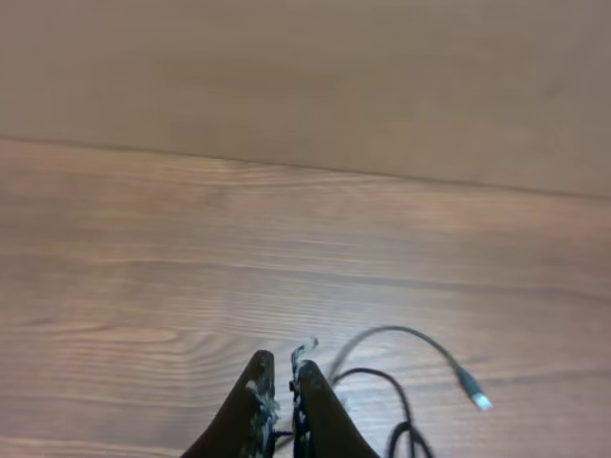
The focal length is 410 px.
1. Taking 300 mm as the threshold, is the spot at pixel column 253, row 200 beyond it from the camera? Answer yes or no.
Yes.
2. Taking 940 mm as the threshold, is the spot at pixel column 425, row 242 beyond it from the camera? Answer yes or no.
No.
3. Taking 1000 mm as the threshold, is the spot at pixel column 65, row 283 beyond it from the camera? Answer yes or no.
No.
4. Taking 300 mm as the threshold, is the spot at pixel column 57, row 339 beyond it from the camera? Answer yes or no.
Yes.
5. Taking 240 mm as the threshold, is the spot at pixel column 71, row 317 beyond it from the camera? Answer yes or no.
Yes.
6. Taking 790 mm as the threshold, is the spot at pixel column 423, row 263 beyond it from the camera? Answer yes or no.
No.
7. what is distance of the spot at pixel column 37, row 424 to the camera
~421 mm.
